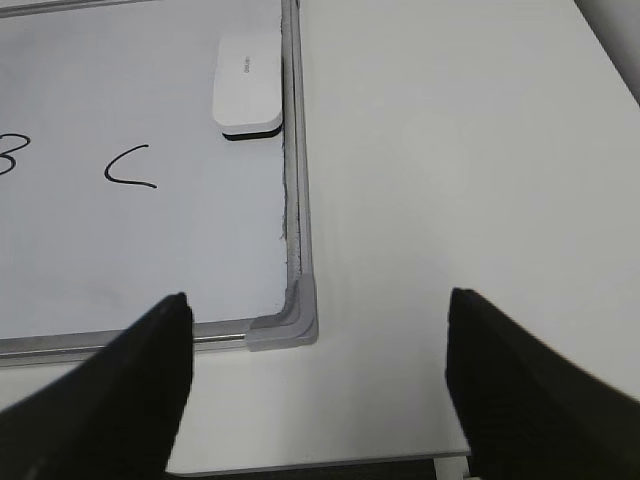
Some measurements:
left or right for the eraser left
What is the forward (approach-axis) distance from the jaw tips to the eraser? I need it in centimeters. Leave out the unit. 35.1
